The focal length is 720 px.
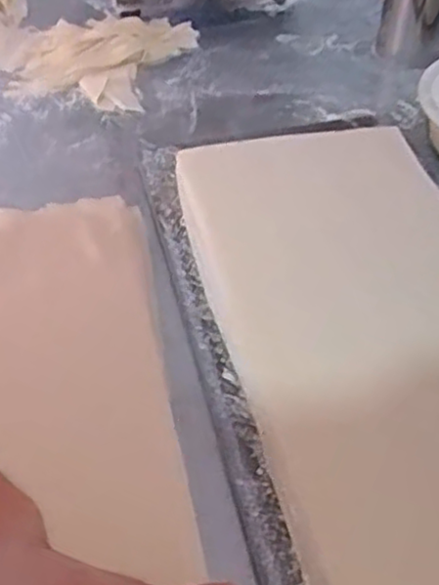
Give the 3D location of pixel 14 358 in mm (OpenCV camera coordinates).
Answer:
(-155, 51, 546)

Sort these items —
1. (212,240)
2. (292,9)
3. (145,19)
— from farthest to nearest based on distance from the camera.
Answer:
1. (292,9)
2. (145,19)
3. (212,240)

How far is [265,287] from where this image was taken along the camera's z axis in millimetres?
595

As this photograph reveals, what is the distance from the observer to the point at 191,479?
46.9 cm

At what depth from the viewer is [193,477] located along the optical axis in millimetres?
470

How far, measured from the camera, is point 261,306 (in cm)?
57.8

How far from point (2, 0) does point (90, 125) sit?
1.009ft

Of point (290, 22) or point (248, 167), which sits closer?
point (248, 167)

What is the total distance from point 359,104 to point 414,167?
180mm

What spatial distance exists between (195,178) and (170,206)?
43mm

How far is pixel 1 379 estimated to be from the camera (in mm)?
535

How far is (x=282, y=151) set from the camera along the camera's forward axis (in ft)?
2.333

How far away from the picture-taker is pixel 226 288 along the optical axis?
0.593 meters

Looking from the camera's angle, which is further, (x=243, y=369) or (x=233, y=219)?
(x=233, y=219)

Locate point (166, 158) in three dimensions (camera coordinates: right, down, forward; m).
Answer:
(-0.051, -0.129, 0.715)

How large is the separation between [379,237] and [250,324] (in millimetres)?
149

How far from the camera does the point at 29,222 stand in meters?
0.654

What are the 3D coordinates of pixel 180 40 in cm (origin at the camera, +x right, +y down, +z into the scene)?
(-4.9, -31.8, 94.2)

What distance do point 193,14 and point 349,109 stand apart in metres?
0.310

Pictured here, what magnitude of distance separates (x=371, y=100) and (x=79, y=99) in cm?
33.2

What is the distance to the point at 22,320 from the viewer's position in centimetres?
56.8

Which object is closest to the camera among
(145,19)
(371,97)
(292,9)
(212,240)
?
(212,240)
